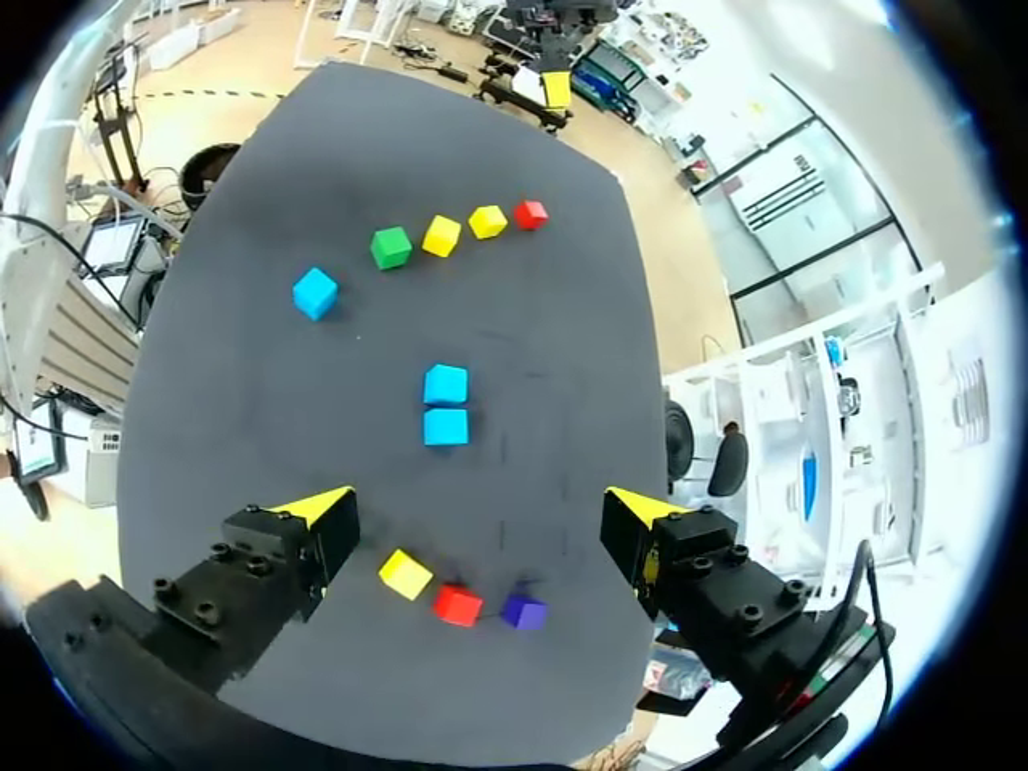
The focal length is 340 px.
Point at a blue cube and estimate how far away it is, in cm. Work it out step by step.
Pixel: (444, 424)
Endpoints: (424, 427), (468, 427)
Size in pixels = 468 - 424 = 44 px
True size ≈ 3.8 cm
Depth = focal length * true size / size in pixels = 340 * 3.8 / 44 = 29.4 cm
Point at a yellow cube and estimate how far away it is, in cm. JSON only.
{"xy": [402, 574], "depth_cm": 23.3}
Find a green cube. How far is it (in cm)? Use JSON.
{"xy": [391, 244], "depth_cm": 30.7}
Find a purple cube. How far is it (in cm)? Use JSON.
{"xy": [522, 611], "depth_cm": 27.0}
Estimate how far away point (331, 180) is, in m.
0.323
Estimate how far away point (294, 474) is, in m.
0.241
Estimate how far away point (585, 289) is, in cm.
47.1
